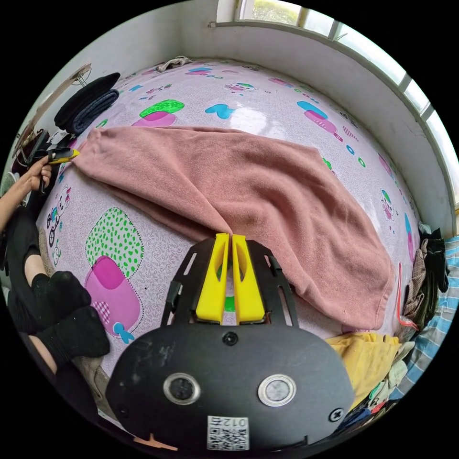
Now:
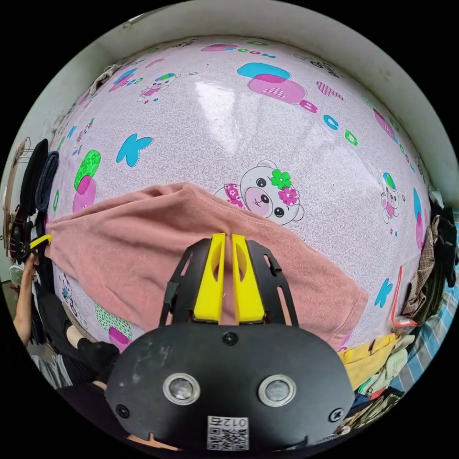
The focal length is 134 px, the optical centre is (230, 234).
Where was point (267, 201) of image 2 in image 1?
hidden
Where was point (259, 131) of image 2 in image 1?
[313, 139]
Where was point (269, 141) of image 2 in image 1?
[318, 146]
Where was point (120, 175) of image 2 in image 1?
[209, 119]
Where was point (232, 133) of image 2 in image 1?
[298, 133]
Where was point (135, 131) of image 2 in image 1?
[225, 103]
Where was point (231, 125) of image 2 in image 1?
[297, 130]
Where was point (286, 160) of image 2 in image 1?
[327, 158]
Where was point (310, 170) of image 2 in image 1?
[339, 169]
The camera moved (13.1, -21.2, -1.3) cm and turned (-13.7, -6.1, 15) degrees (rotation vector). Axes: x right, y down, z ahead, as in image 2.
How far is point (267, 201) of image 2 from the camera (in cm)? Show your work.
Match in image 1: hidden, so can't triangulate
Depth ≈ 21.0 cm
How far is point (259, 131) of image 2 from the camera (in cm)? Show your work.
Match in image 1: (313, 139)
Lens distortion: too large to triangulate
Depth ≈ 20.7 cm
